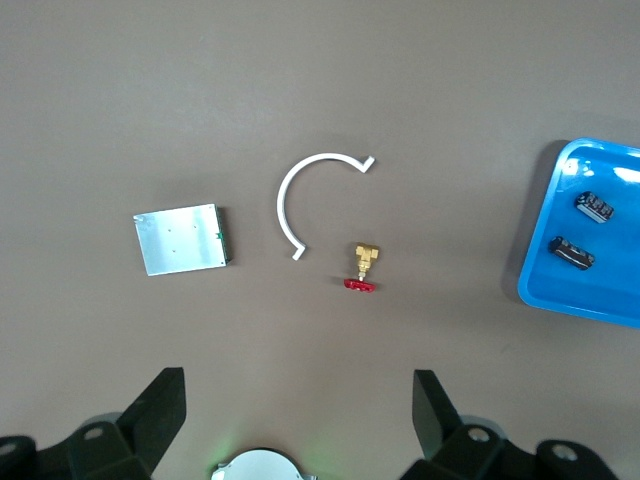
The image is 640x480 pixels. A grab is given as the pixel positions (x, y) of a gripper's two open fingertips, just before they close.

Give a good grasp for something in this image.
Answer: [[351, 264], [375, 266]]

